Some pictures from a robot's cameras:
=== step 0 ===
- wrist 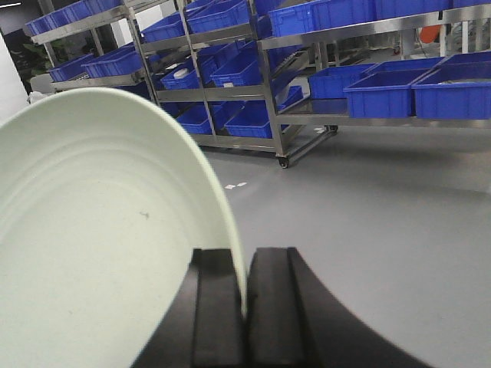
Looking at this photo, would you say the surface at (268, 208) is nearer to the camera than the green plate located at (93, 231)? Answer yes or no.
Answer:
no
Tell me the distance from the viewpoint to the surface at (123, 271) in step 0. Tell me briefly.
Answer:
Close to 0.5 feet.
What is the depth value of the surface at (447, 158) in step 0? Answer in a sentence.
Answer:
Its depth is about 7.2 feet.
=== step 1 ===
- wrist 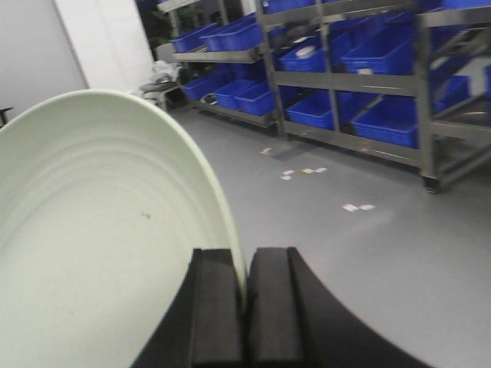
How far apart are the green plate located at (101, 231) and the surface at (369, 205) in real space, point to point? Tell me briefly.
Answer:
Close to 6.5 feet.
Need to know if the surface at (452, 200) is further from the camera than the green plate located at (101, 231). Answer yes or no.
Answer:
yes
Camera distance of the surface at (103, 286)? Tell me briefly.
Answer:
Somewhere near 0.5 feet.
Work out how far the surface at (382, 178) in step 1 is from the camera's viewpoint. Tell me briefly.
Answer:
About 7.1 feet.
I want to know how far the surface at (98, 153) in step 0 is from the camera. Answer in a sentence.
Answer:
It's about 0.5 feet away.
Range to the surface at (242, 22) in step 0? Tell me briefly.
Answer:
Approximately 8.1 feet.
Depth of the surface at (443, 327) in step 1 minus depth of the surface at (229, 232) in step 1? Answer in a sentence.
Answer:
I'd say 3.8 feet.
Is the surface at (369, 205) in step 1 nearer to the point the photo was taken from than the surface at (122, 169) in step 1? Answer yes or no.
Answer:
no
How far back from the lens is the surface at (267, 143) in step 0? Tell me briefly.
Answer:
Roughly 8.9 feet.
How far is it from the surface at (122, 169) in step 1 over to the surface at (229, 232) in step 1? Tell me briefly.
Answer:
About 0.2 feet apart.
